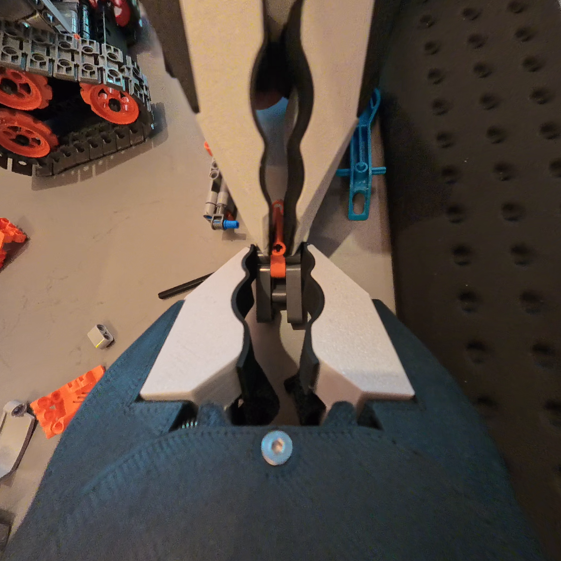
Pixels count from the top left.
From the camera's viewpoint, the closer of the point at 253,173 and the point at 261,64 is the point at 253,173.
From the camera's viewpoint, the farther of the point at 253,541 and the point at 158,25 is the point at 158,25.
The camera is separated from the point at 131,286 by 170 mm.
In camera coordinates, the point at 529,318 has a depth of 108 mm.
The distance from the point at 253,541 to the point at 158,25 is 129 mm.
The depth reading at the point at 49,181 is 206 mm.
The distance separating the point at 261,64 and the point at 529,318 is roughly 167 mm.
